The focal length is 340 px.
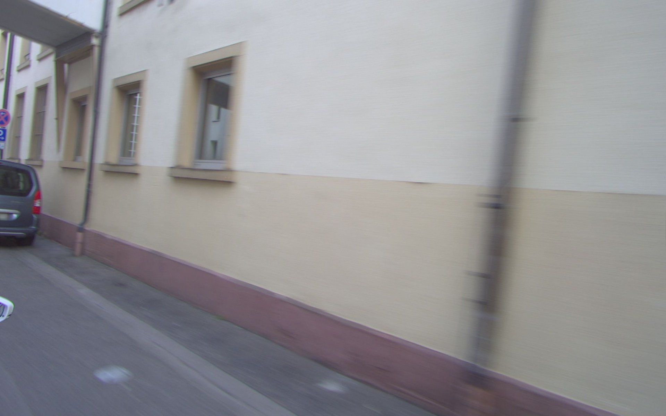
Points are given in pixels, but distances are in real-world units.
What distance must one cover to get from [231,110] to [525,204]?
3569mm

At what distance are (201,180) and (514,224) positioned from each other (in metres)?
3.99

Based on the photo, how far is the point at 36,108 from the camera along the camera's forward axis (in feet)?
32.8

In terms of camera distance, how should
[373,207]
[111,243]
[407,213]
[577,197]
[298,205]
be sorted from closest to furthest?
[577,197]
[407,213]
[373,207]
[298,205]
[111,243]

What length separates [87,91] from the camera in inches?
296

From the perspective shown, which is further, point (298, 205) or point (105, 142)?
point (105, 142)

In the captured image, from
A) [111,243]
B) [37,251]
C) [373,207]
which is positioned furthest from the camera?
[37,251]

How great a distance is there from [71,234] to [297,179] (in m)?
6.69

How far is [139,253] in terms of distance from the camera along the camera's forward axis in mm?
5669

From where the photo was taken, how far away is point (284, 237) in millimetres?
3809

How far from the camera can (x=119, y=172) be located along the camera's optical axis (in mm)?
6359

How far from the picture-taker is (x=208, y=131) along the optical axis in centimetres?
549

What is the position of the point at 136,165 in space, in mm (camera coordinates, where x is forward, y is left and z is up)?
(5956, 3449, 873)

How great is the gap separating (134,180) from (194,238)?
2128 millimetres

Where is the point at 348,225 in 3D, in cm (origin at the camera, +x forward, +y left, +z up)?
(334, -14, -8)

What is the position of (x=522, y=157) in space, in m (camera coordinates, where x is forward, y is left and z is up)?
(2.48, -1.36, 0.42)

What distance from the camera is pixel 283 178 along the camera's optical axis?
3.89m

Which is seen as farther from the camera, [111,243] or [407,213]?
[111,243]

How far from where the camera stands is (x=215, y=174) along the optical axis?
4.52 meters

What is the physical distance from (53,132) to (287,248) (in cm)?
875

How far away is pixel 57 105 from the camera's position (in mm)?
8432

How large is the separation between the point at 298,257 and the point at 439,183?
1.66 meters

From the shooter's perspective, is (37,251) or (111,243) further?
(37,251)
